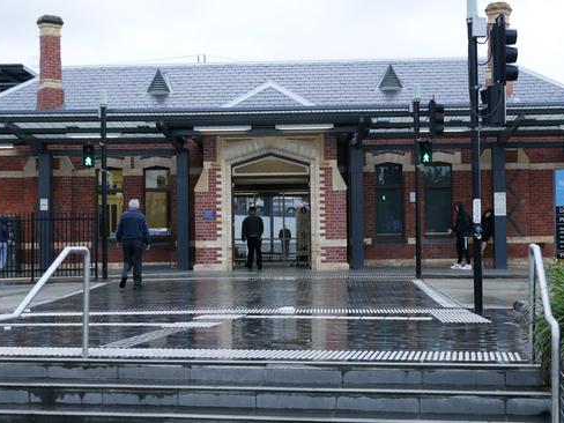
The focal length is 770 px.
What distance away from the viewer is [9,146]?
2354 cm

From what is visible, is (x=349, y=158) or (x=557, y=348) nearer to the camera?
(x=557, y=348)

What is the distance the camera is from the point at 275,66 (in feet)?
91.2

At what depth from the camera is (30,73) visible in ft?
102

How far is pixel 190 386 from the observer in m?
6.82

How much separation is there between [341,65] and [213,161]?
7856mm

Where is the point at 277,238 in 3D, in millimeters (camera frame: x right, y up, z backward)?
(-133, -900, -25487)

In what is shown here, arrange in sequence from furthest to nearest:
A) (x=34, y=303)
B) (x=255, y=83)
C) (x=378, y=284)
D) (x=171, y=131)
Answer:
(x=255, y=83) → (x=171, y=131) → (x=378, y=284) → (x=34, y=303)

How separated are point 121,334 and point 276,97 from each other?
14455mm

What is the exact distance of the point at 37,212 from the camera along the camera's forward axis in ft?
77.8

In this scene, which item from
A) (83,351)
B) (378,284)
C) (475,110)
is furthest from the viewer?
(378,284)

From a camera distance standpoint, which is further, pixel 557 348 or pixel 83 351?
pixel 83 351

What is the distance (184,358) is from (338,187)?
14780 millimetres

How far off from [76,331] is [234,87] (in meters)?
17.7

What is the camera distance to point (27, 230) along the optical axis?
76.7ft

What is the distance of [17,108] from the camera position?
2542 centimetres

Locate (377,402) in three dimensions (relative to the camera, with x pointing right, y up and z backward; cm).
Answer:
(80, -161, -646)

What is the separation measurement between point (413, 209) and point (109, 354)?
17020 millimetres

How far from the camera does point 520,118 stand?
65.2 feet

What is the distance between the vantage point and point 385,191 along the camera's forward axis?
23.9 metres

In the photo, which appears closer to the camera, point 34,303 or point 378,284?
point 34,303

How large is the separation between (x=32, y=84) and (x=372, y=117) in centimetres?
1311

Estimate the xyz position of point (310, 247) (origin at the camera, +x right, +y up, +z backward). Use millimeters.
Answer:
(846, -1086, -22930)
